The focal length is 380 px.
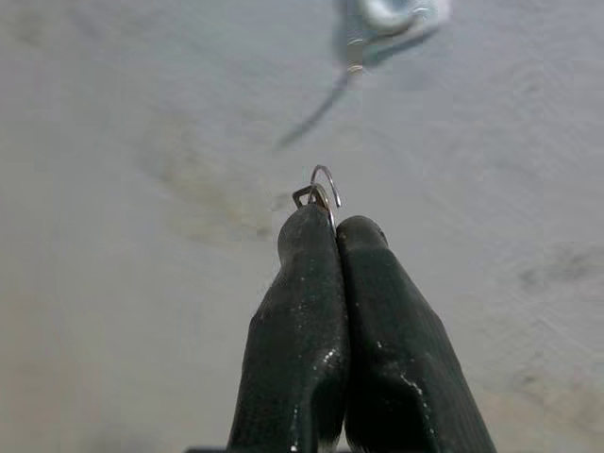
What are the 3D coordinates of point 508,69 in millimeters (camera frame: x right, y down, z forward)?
(104, -78, 193)

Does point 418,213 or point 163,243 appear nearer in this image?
point 418,213

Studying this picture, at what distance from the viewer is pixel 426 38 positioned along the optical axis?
0.685 ft

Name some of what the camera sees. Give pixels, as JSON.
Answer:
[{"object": "white hook", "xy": [392, 14]}, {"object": "thin metal key ring", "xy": [323, 189]}]

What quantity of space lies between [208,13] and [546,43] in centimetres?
20.8

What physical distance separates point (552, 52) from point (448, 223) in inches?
3.83

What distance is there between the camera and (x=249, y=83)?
0.852ft

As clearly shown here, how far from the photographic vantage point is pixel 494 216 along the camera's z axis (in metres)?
0.210

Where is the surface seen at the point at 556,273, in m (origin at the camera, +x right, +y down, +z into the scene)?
(0.135, 0.027, 0.202)

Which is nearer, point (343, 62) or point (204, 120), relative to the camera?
point (343, 62)

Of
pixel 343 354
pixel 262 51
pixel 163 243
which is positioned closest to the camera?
pixel 343 354

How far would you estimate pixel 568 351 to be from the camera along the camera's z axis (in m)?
0.206

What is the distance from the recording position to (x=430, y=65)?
0.210 m

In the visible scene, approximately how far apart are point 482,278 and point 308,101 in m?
0.150

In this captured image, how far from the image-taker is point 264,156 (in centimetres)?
26.4

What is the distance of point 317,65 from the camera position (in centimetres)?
23.7

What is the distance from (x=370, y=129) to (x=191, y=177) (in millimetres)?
144

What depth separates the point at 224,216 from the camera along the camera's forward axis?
0.287 meters
